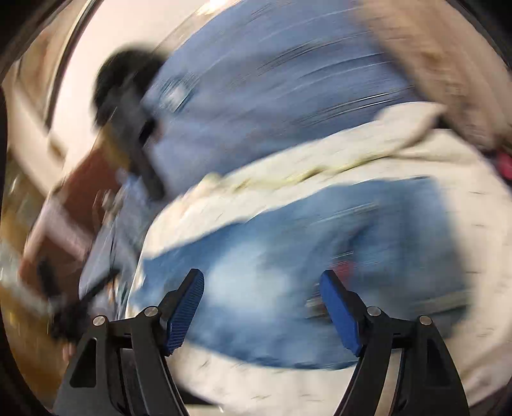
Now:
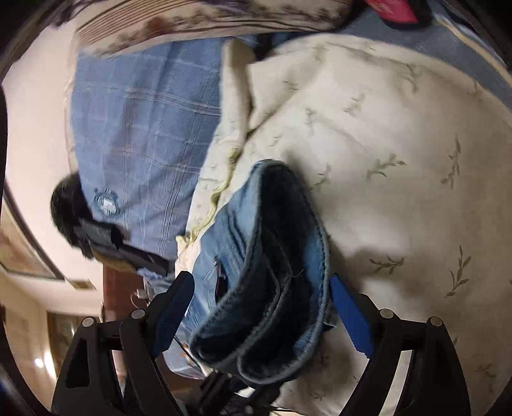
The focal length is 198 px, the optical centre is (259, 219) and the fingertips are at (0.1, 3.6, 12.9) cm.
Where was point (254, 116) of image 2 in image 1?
[422, 150]
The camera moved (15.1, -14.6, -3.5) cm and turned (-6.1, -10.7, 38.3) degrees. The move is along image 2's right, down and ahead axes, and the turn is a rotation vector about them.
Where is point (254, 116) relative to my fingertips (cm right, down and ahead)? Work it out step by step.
Match in image 1: (422, 150)
Lens distortion: too large to triangulate
Depth by eye ≈ 19.7 cm
Right of the camera ≈ -0.6 cm
Down from the camera ≈ -11.4 cm
From the fingertips = (right, down, depth) − fingertips = (-0.6, -11.4, 19.7) − (0.1, 3.6, 12.9) = (-0.7, -15.0, 6.8) cm
Is that point where the fingertips would close? no
